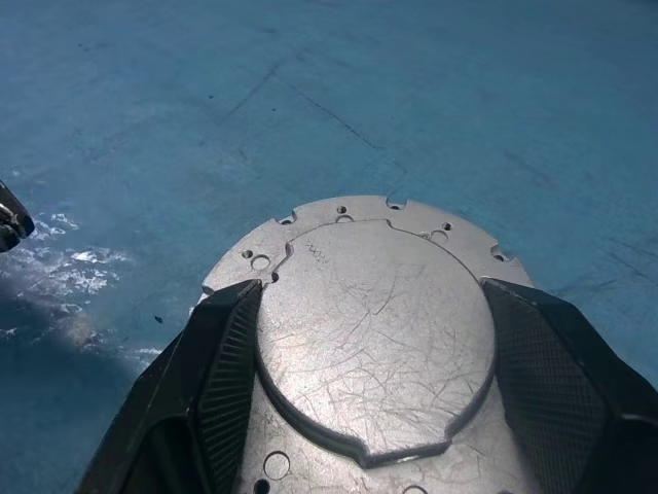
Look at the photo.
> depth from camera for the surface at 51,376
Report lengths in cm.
12.2 cm
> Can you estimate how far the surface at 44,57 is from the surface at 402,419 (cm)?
28.3 cm
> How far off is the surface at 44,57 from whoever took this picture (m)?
0.238 m
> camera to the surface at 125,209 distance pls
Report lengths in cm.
16.6 cm
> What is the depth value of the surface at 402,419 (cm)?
8.1 cm
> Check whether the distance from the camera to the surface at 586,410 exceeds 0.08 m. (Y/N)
N
